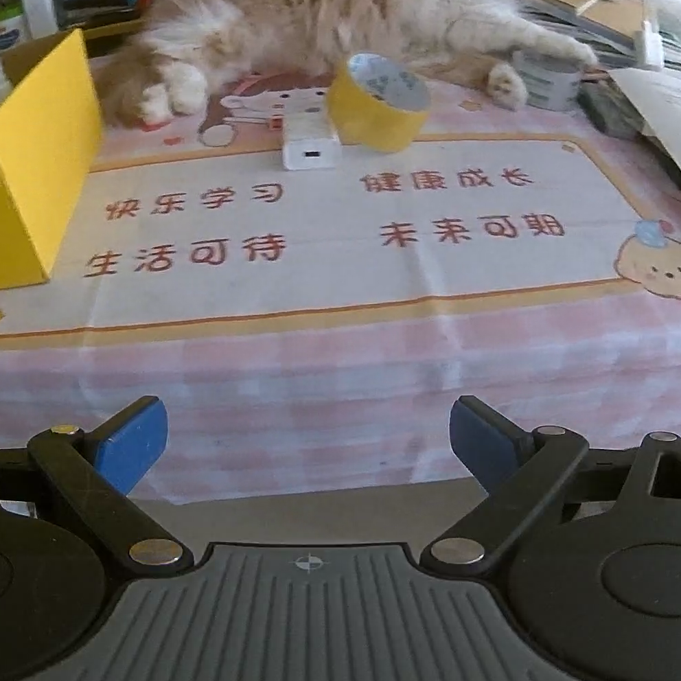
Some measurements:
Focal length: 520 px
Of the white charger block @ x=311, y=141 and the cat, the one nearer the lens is the white charger block.
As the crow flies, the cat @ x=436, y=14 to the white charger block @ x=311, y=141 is 11 inches.
